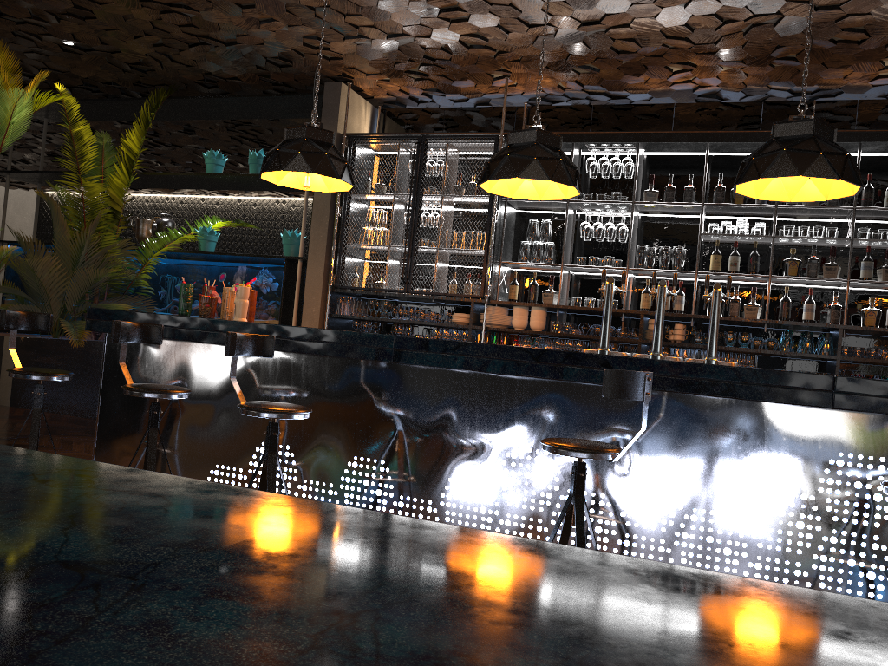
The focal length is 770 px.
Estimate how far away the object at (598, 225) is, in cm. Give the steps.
Edges: (599, 212), (597, 241)
True size: about 25.3 cm
Size in the image = sqrt((599 - 597)^2 + (241 - 212)^2) = 29 px
Depth = focal length * true size / size in the image = 770 * 25.3 / 29 = 671.8 cm
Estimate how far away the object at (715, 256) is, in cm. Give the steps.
Edges: (717, 240), (714, 272)
True size: about 26.6 cm
Size in the image = sqrt((717 - 714)^2 + (272 - 240)^2) = 32 px
Depth = focal length * true size / size in the image = 770 * 26.6 / 32 = 640.1 cm
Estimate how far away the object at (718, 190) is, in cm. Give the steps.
Edges: (720, 172), (718, 203)
True size: about 26.1 cm
Size in the image = sqrt((720 - 718)^2 + (203 - 172)^2) = 31 px
Depth = focal length * true size / size in the image = 770 * 26.1 / 31 = 648.3 cm
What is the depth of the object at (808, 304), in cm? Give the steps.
Edges: (810, 288), (808, 321)
True size: about 27.1 cm
Size in the image = sqrt((810 - 808)^2 + (321 - 288)^2) = 33 px
Depth = focal length * true size / size in the image = 770 * 27.1 / 33 = 632.3 cm
